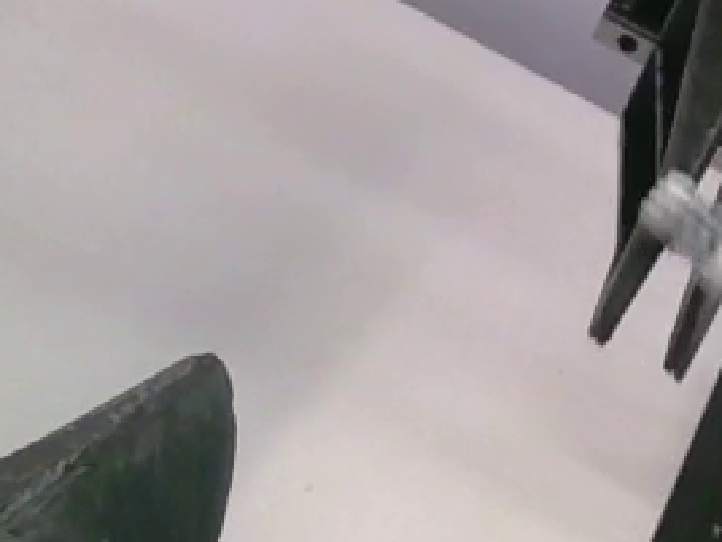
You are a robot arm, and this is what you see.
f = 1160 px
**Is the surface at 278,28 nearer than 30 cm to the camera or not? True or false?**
false

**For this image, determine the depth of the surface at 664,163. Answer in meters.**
0.251

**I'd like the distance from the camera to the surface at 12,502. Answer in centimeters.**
10.4

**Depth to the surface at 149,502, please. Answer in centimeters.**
12.6

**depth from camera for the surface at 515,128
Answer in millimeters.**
720

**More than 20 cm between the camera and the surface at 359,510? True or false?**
true

